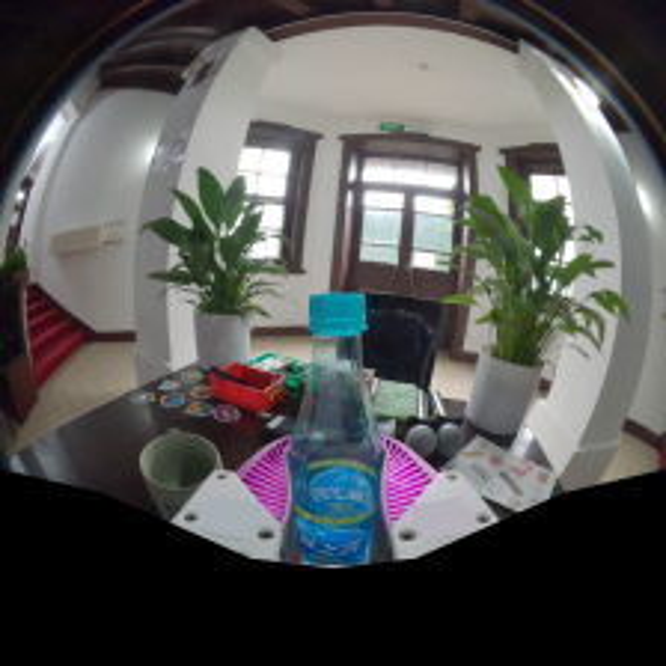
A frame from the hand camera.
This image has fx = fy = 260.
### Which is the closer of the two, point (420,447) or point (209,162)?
Point (420,447)

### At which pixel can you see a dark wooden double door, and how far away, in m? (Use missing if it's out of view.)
(402,215), 4.1 m

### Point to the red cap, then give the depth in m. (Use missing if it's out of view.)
missing

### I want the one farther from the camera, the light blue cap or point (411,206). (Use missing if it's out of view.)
Point (411,206)

